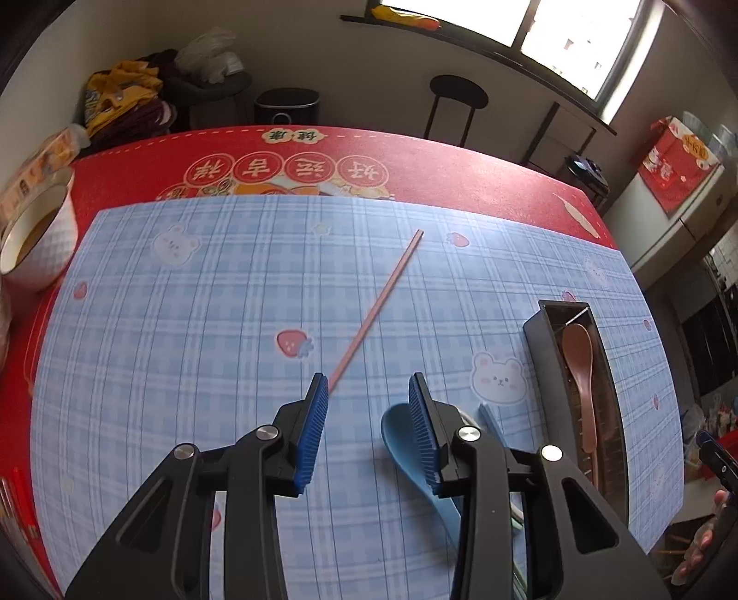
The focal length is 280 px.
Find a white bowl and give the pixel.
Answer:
[35,240]

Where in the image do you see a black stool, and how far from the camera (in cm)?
(457, 97), 85.5 cm

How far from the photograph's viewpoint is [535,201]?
0.429m

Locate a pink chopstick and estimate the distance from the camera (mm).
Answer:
(375,309), 249 mm

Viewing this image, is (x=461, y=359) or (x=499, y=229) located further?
(x=499, y=229)

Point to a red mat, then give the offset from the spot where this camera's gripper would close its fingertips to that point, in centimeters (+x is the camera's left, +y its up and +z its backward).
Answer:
[415, 171], offset (-7.3, 23.5, -25.2)

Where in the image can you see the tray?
(544, 351)

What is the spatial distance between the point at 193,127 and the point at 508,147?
55.41 inches

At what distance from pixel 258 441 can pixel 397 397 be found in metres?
0.153

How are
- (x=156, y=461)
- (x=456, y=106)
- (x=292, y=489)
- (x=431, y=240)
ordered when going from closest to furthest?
(x=292, y=489), (x=156, y=461), (x=431, y=240), (x=456, y=106)

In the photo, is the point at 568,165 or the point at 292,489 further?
the point at 568,165

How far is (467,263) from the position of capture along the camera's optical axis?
0.304 meters

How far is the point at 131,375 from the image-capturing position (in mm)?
176

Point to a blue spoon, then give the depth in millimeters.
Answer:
[406,443], 186 millimeters

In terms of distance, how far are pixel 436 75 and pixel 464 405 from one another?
1.188 meters

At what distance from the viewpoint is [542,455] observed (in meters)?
0.061

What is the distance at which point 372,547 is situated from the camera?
5.98 inches

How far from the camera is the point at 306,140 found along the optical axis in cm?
38.2

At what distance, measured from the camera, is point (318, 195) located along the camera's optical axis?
1.043ft

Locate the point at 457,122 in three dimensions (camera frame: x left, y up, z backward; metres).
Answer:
(-0.392, 0.798, -0.999)

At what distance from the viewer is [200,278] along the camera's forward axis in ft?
0.768

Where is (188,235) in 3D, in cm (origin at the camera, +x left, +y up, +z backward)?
(19.1, 7.6, -25.6)

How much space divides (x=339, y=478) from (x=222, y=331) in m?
0.149
